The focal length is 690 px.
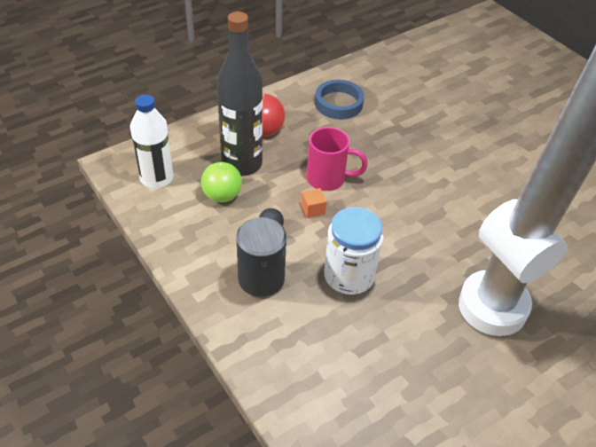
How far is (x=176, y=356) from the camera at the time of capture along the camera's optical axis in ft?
6.346

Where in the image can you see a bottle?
(240,102)

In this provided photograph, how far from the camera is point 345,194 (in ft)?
3.994

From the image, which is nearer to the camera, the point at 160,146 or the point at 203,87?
the point at 160,146

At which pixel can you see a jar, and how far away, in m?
[353,250], 0.994 m

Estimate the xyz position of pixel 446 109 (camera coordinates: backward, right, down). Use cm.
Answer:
(-138.5, 29.7, -22.8)

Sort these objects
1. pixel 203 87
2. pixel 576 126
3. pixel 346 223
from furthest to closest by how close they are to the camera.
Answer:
1. pixel 203 87
2. pixel 346 223
3. pixel 576 126

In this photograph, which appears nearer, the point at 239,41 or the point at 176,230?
the point at 239,41

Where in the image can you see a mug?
[331,165]

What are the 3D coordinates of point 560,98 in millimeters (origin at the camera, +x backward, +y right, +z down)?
(-1421, 533, -254)

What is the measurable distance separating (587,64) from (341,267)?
1.433 feet

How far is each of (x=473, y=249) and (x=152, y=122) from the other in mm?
568

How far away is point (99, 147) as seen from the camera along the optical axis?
2.492 meters

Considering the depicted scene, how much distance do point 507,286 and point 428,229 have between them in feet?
0.729

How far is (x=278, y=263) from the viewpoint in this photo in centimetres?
101.3

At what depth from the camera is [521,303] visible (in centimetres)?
103.4

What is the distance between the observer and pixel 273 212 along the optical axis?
112.5cm

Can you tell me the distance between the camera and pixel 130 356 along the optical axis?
6.323 ft

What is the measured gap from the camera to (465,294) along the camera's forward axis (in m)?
1.043

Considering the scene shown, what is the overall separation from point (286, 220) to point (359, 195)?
14.3 centimetres
